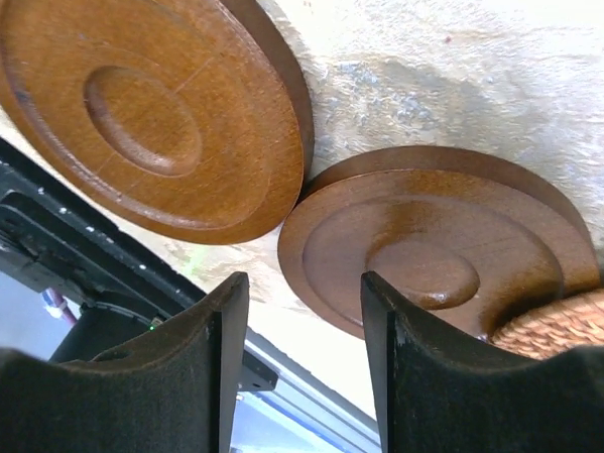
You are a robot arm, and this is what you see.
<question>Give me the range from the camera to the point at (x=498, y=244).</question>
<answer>4.8 inches</answer>
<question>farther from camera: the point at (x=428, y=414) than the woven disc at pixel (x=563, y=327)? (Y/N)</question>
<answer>N</answer>
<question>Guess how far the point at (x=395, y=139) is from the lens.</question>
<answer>4.5 inches</answer>
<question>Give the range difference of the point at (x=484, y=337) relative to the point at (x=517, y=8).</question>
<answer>3.0 inches</answer>
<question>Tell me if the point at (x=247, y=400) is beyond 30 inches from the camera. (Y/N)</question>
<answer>N</answer>
